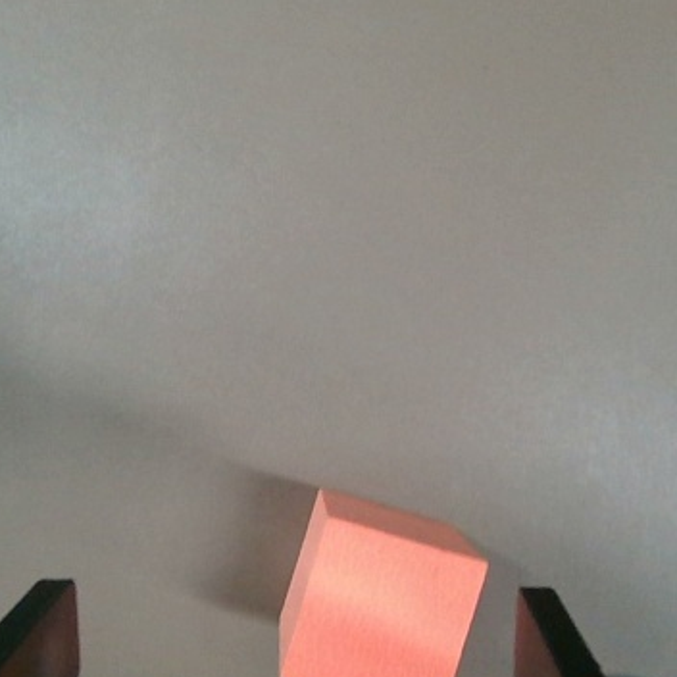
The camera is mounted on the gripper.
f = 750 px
> For this image, determine the depth of the orange block located at <377, 612>.
1: 10.2 inches
2: 4.7 inches
1
> How far is the orange block located at <377, 612> laterally from where the fingertips are?
1: 0.9 inches to the left
2: 0.9 inches to the right
2
